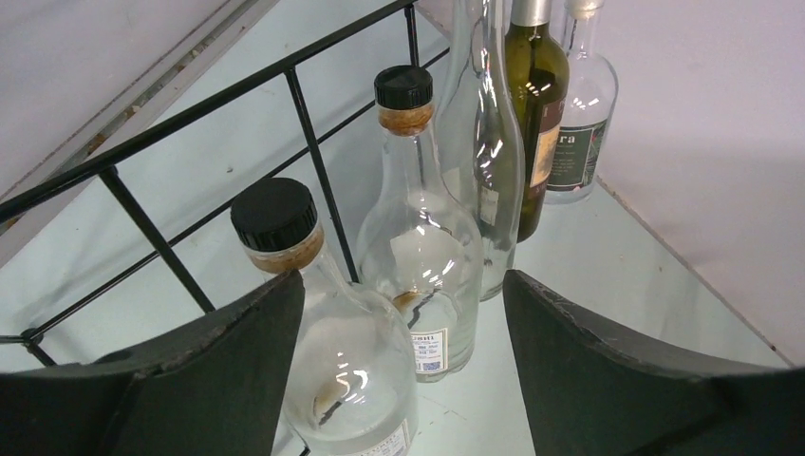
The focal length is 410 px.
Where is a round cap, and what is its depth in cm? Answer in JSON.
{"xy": [272, 214], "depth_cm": 13.7}
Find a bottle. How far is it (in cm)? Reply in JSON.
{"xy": [421, 252], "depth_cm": 26.7}
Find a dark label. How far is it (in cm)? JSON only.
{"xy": [574, 156], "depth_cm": 41.5}
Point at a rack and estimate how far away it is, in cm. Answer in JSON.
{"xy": [99, 166], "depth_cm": 13.3}
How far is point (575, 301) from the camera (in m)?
0.53
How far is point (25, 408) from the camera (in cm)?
4.6
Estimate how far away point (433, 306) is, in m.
0.28
